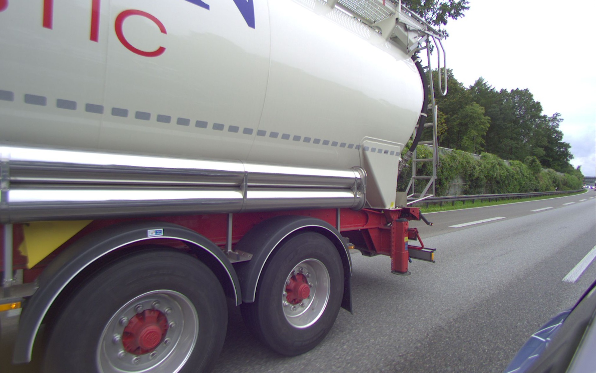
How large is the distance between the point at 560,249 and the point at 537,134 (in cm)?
8166

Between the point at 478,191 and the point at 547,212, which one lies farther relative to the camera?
the point at 478,191

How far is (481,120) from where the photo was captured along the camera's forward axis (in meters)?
49.7

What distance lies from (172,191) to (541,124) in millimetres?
86853

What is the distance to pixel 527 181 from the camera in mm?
37575

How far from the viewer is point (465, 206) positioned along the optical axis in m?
20.7

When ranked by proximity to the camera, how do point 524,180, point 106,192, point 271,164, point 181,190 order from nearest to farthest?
point 271,164
point 106,192
point 181,190
point 524,180

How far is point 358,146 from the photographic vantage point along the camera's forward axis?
3.46 m

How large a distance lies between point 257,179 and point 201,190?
1.87m

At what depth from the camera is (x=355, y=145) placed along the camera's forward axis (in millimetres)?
3319

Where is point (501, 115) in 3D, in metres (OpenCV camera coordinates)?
(45.31, -14.14, 67.19)

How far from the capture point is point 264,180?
7.95 feet

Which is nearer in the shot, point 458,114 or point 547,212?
point 547,212

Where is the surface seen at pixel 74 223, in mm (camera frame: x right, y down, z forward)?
(-1392, 250, 1951)

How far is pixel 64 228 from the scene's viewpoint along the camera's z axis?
201 cm

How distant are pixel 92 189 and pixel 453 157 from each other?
2580cm

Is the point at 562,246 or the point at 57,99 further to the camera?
the point at 562,246

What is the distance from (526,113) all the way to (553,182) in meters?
26.6

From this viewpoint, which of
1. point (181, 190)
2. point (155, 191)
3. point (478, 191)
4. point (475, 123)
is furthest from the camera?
point (475, 123)

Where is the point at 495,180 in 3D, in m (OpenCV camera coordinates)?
(20.54, -0.23, 31.47)

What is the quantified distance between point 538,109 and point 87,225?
295ft

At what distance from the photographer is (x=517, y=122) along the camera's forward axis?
70797mm

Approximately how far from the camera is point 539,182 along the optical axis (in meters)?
40.3
